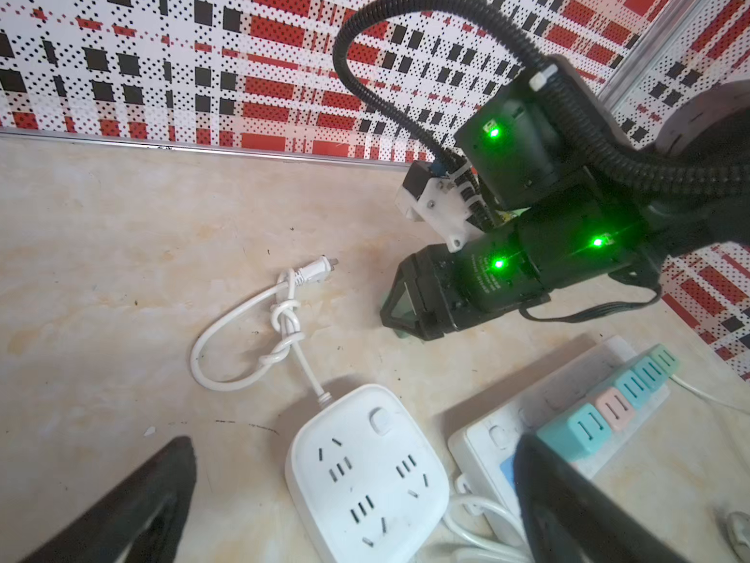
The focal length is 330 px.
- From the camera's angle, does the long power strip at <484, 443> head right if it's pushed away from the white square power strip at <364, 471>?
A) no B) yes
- B) yes
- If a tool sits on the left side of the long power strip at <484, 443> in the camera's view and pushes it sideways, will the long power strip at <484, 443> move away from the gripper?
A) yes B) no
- A) yes
